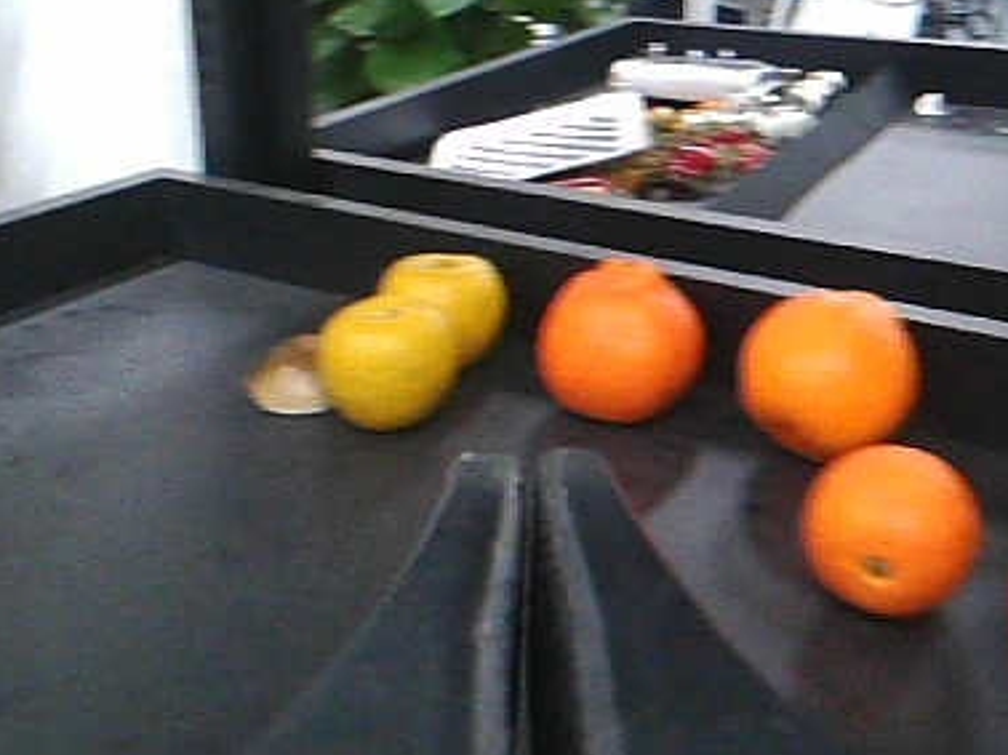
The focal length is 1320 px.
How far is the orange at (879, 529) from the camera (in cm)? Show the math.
True size ≈ 7.8 cm
Opposite edges: (801, 529), (982, 529)
Apparent size = 982 - 801 = 181 px
Distance from the camera = focal length × true size / apparent size = 1320 × 7.8 / 181 = 56.9 cm
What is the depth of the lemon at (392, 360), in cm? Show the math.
True size ≈ 7.9 cm
Opposite edges: (323, 380), (456, 342)
Apparent size = √((456 - 323)² + (380 - 342)²) = 138 px
Distance from the camera = focal length × true size / apparent size = 1320 × 7.9 / 138 = 75.6 cm
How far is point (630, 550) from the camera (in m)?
0.098
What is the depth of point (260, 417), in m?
0.791
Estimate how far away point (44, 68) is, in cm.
266.0
